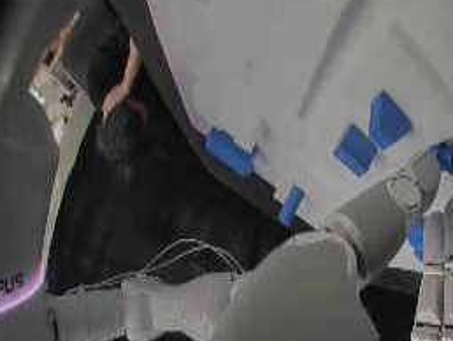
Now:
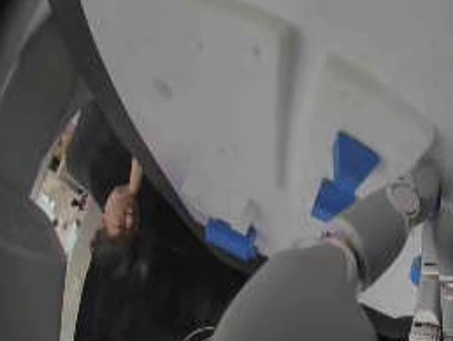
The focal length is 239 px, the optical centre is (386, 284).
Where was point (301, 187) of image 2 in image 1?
[325, 123]
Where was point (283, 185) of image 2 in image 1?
[306, 116]
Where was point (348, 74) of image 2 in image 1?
[403, 44]
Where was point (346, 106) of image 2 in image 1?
[395, 71]
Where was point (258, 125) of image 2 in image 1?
[300, 57]
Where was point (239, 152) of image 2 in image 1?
[270, 75]
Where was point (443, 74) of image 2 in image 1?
out of view
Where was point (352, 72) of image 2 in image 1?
[407, 43]
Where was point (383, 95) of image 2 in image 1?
[430, 73]
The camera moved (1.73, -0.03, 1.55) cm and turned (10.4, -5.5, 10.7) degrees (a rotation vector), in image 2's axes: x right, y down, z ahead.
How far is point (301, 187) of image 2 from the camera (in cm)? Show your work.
In image 1: (325, 123)
Lens distortion: too large to triangulate
Depth by eye: about 15.1 cm
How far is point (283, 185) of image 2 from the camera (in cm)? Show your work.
In image 1: (306, 116)
Lens distortion: too large to triangulate
Depth by eye: about 16.3 cm
